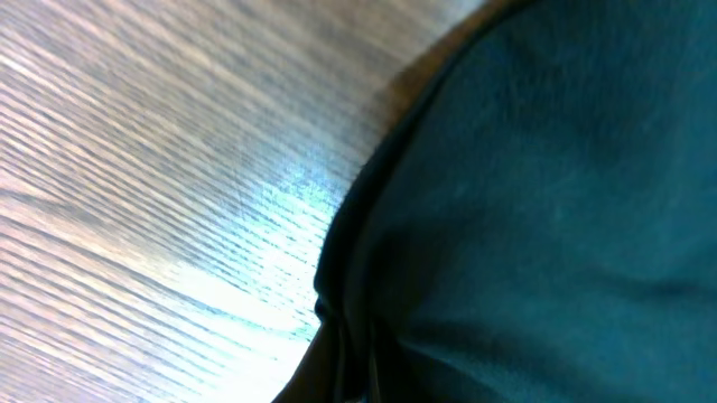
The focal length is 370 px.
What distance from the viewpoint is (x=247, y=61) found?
0.309ft

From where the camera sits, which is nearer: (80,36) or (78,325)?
(80,36)

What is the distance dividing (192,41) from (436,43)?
0.063 meters

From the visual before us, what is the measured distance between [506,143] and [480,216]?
0.069 feet

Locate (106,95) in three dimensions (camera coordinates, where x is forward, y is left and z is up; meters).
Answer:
(0.104, 0.073, 0.031)

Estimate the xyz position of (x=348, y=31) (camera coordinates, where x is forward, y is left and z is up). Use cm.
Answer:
(8.8, 0.3, 4.1)

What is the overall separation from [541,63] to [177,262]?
0.124 meters

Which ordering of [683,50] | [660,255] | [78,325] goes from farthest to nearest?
[78,325] > [660,255] > [683,50]

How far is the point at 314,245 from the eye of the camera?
114 mm

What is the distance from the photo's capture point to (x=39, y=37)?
0.326 feet

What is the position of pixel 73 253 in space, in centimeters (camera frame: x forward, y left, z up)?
(12.9, 10.3, -1.8)

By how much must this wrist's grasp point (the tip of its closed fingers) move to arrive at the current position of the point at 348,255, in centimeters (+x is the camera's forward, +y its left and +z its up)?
(1.8, 0.2, 1.7)

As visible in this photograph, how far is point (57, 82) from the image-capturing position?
10.4 cm

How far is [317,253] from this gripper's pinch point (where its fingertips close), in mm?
29

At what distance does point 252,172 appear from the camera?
10.7cm

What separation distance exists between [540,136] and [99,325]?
0.558 feet

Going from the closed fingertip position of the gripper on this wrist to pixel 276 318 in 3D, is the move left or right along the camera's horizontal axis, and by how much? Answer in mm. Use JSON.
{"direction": "left", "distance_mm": 28}

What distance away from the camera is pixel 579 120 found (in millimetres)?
88

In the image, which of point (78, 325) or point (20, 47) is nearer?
point (20, 47)

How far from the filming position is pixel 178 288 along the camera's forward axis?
5.06 inches

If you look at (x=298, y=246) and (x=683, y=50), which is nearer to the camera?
(x=683, y=50)

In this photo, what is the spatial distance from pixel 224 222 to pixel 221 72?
0.149ft

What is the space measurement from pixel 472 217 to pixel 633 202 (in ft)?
0.135

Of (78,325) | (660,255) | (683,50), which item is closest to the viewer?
(683,50)

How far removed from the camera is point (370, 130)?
0.097m

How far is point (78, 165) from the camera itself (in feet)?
0.375

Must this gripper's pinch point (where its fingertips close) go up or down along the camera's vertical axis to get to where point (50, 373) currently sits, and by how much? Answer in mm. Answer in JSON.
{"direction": "down", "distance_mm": 42}
